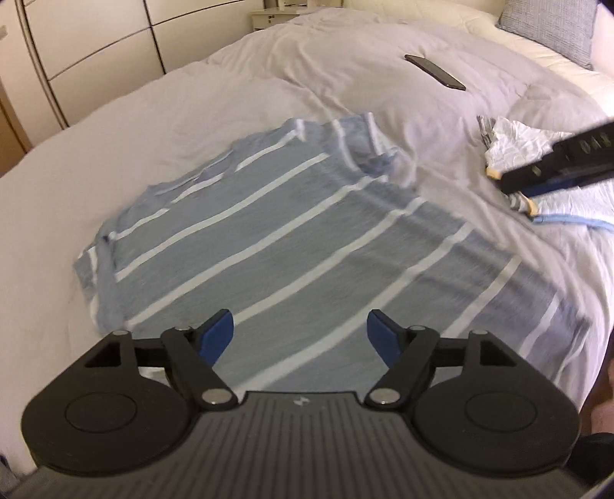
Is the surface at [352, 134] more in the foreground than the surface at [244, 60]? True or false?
true
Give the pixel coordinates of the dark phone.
[435, 71]
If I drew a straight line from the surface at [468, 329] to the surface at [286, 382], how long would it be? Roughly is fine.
187 mm
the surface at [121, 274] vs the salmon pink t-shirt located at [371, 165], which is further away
salmon pink t-shirt not found
